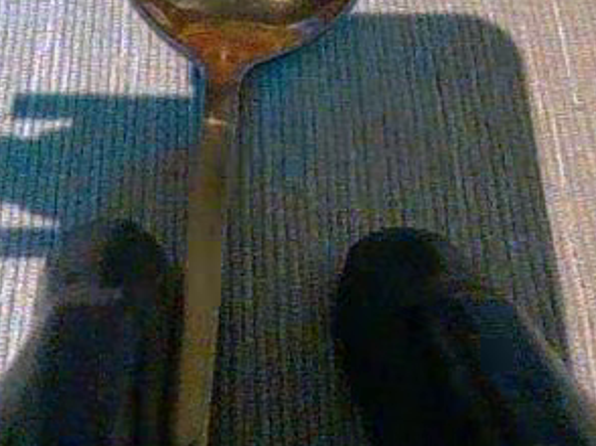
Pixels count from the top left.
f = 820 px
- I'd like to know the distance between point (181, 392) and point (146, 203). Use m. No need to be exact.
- Just about 0.03 m.
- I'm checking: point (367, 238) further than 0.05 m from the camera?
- yes
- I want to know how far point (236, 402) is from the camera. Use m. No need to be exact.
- Approximately 0.10 m.
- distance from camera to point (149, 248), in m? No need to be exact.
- Depth: 0.10 m.
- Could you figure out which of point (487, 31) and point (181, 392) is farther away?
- Point (487, 31) lies farther out.
